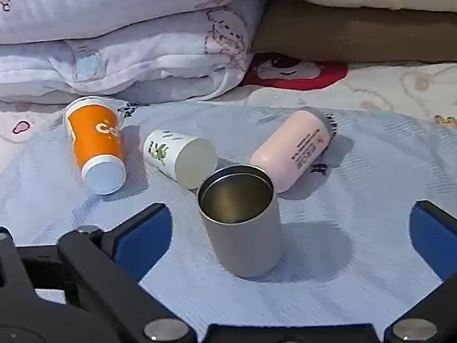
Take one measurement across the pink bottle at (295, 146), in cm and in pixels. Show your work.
True size: about 5.9 cm
Edge pixels: (277, 129), (312, 163)
Size in the image = sqrt((312 - 277)^2 + (163 - 129)^2) = 49 px
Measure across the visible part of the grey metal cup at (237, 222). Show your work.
True size: about 7.0 cm
Edge pixels: (205, 230), (278, 213)
Size in the image = sqrt((278 - 205)^2 + (230 - 213)^2) = 75 px
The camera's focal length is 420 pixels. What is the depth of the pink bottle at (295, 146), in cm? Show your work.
Depth = focal length * true size / size in the image = 420 * 5.9 / 49 = 50.6 cm
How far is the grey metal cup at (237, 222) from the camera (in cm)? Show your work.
Depth = focal length * true size / size in the image = 420 * 7.0 / 75 = 39.2 cm
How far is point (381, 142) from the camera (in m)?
0.57
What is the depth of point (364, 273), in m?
0.42
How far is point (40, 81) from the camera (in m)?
0.67
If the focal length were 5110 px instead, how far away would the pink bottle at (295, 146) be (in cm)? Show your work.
Depth = focal length * true size / size in the image = 5110 * 5.9 / 49 = 615.3 cm
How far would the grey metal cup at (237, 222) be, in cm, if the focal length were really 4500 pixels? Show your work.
Depth = focal length * true size / size in the image = 4500 * 7.0 / 75 = 420.0 cm
